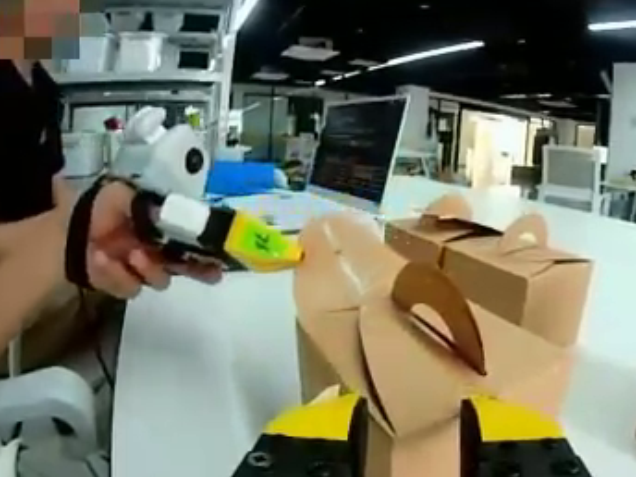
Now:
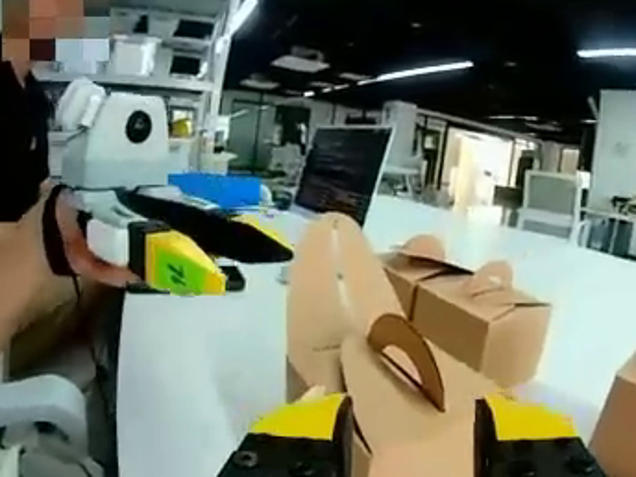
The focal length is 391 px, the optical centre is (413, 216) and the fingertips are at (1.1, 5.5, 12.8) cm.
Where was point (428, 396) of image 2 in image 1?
[464, 358]
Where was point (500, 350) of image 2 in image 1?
[541, 307]
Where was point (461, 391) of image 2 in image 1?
[503, 351]
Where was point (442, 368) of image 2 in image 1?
[481, 326]
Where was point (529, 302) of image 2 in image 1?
[568, 258]
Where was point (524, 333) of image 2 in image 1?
[565, 291]
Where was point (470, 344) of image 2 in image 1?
[509, 301]
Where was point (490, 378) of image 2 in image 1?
[535, 334]
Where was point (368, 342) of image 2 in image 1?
[393, 301]
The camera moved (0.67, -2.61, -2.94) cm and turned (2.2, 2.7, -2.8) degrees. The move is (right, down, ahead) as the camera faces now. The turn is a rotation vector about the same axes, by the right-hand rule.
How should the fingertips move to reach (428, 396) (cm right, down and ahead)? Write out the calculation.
Match in image 1: (464, 358)
Lens distortion: too large to triangulate
Depth ≈ 17.7 cm
Right of the camera ≈ 0.7 cm
Down from the camera ≈ 8.8 cm
From the fingertips = (right, down, depth) − fingertips = (0.7, 8.8, 17.7) − (1.1, 5.5, 12.8) = (-0.4, 3.3, 4.9) cm
Between the fingers? no
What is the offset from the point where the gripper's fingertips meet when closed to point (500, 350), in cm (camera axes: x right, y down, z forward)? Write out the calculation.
Match in image 1: (541, 307)
Lens distortion: too large to triangulate
Depth ≈ 31.2 cm
Right of the camera ≈ 7.4 cm
Down from the camera ≈ 11.3 cm
From the fingertips = (right, down, depth) − fingertips = (7.4, 11.3, 31.2) − (1.1, 5.5, 12.8) = (6.3, 5.8, 18.4) cm
Between the fingers? no
